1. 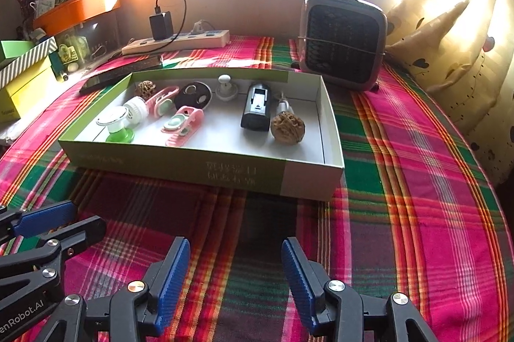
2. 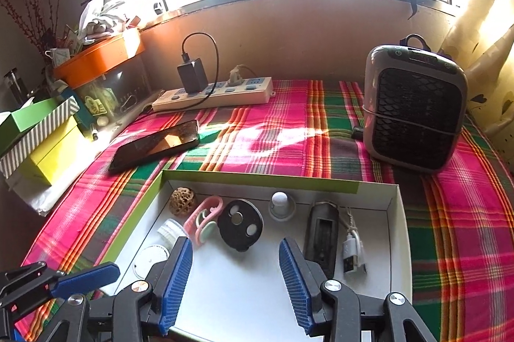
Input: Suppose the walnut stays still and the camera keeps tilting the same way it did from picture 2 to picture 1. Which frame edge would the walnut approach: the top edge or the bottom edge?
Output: the top edge
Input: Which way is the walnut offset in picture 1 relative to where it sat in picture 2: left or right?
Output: right
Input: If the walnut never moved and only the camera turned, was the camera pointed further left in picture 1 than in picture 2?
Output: yes
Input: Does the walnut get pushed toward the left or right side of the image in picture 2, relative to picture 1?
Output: left
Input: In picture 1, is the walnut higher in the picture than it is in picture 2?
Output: yes
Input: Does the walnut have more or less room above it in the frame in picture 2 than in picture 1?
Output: more
